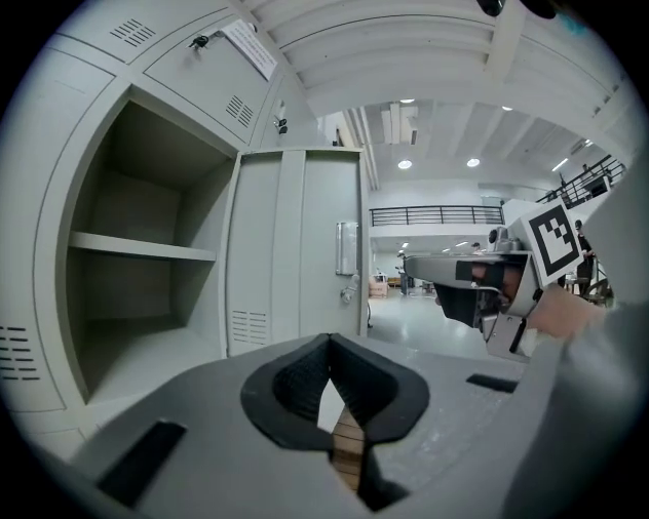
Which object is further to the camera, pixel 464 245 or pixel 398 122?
pixel 464 245

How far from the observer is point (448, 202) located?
502.5 cm

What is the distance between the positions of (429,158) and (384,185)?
2088mm

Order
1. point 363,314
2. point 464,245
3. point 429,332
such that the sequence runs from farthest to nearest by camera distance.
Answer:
1. point 464,245
2. point 429,332
3. point 363,314

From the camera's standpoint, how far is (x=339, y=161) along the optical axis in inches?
10.71

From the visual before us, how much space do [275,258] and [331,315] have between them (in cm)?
13.1

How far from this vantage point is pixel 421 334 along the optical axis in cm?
183.5

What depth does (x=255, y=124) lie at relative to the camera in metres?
0.286

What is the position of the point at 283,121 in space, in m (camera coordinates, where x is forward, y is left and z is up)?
(0.342, 0.114, 0.388)

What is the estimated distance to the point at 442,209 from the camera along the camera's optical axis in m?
5.125

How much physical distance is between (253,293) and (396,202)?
22.016 ft

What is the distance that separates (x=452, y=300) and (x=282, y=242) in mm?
261

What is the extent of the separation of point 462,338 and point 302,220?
2.553 metres

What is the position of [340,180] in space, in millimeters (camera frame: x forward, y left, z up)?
(268, -29, 148)

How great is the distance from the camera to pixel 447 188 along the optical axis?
5051mm

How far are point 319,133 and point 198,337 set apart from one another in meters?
0.949

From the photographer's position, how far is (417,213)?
17.902ft

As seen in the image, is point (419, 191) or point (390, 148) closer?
point (390, 148)

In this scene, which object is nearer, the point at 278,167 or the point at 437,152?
the point at 278,167

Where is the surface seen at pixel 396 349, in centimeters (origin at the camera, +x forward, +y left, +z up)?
(7.3, -3.9, -4.9)

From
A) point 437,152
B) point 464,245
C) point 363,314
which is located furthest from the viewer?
point 464,245

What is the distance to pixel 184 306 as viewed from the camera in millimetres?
348

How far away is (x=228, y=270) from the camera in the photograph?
26.0cm
